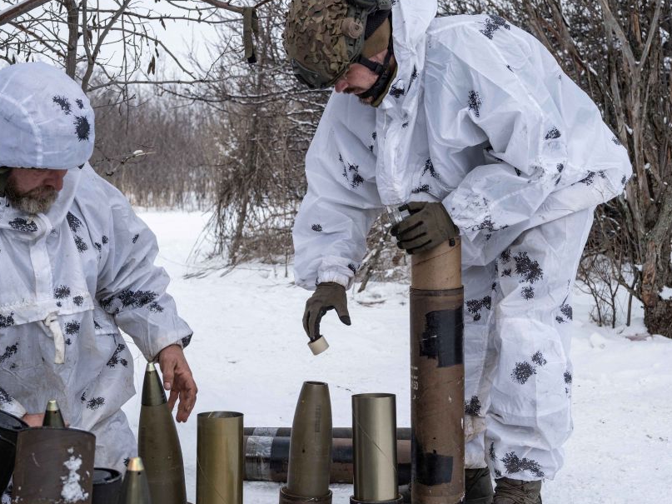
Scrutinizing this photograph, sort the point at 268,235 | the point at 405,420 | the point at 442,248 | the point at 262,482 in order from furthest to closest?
the point at 268,235 > the point at 405,420 > the point at 262,482 > the point at 442,248

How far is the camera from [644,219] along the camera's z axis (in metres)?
5.80

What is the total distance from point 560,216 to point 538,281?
8.7 inches

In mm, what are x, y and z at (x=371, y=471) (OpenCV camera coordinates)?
(106, 648, 2611)

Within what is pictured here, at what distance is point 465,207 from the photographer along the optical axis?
2725 mm

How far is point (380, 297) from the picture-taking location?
8.23 metres

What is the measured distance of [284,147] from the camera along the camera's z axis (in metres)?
9.93

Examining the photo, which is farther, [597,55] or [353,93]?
[597,55]

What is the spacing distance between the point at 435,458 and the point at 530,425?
1.09ft

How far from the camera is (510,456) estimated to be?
287cm

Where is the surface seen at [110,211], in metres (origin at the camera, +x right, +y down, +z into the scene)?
(-0.76, -0.14, 2.99)

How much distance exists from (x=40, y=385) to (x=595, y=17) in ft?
14.9

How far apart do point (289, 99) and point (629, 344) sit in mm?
4932

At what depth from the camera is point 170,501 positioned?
258 cm

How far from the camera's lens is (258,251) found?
429 inches

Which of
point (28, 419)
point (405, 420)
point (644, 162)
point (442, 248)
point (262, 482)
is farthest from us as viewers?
point (644, 162)

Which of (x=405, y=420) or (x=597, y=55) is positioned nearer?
(x=405, y=420)

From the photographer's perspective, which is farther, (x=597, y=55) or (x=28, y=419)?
(x=597, y=55)

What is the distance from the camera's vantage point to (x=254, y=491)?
338 cm

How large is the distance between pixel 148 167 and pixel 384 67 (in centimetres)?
1858

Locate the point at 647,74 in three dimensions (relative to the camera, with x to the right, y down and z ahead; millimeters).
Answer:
(2003, -1140, 5775)

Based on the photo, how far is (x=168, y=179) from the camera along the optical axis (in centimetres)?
2072

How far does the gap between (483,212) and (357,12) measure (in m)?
0.72
